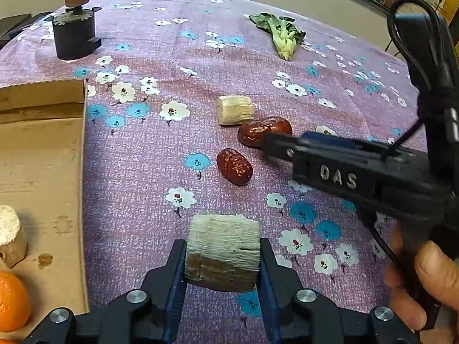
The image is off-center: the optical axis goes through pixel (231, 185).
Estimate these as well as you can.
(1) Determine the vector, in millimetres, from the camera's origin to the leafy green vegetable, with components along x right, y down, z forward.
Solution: 103, -238, 379
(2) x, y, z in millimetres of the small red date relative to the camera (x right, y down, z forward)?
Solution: 11, -10, 200
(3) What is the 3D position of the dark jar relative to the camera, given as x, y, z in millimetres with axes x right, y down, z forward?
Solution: -176, -183, 245
